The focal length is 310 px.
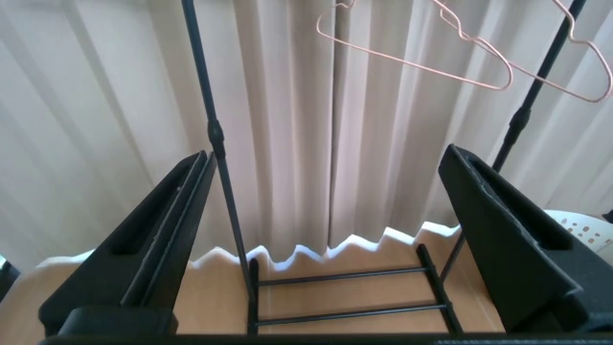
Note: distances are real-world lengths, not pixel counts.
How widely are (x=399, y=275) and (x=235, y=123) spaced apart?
3.096 ft

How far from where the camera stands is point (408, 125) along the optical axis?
3.569 feet

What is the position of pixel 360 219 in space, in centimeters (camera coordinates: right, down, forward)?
(25.0, 20.9, 137.7)

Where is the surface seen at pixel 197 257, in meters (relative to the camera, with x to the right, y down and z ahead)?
(-0.475, 0.381, 1.399)

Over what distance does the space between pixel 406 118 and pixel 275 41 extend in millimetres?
508

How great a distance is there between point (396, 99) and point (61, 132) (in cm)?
102.0

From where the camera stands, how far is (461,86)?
0.947m

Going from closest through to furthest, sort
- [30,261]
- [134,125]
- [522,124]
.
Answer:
[522,124]
[134,125]
[30,261]

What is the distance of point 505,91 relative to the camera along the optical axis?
100.4 centimetres

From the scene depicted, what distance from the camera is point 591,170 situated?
131.0 centimetres

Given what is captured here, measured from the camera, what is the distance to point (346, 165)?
112.4cm

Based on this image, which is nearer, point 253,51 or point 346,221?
point 253,51

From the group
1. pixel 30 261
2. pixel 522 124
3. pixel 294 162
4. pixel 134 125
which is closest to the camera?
pixel 522 124

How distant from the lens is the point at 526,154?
1.184 meters

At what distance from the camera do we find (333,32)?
0.806m

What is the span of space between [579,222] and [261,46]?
1304 millimetres

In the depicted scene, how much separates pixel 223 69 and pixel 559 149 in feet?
4.167

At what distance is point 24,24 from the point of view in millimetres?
732

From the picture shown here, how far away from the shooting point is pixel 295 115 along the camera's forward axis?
99.2 centimetres

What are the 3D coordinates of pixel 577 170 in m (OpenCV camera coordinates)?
(1.148, -0.010, 1.298)

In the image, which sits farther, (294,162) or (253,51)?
(294,162)

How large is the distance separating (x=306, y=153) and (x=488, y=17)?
0.646 m

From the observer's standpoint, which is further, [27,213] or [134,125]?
[27,213]
